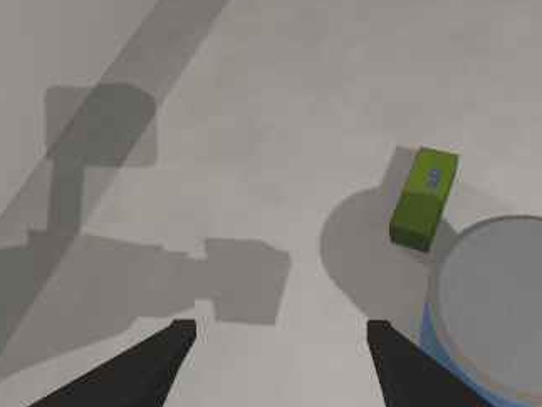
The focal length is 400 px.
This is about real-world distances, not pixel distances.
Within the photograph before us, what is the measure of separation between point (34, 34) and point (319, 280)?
0.429 metres

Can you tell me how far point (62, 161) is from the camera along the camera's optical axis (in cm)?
42.2

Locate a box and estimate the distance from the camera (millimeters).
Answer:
(423, 200), 256 millimeters

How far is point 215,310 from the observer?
295 millimetres

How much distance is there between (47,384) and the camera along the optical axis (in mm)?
306

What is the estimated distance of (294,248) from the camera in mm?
300

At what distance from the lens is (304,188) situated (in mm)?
323

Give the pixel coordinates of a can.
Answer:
[534, 315]

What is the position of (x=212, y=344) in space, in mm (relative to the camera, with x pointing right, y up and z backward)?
(-40, -99, -283)

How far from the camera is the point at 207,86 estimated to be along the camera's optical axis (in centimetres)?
41.5

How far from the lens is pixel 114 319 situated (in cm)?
31.6

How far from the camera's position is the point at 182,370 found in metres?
0.280

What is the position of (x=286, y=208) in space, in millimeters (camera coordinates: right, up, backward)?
(13, -5, -319)
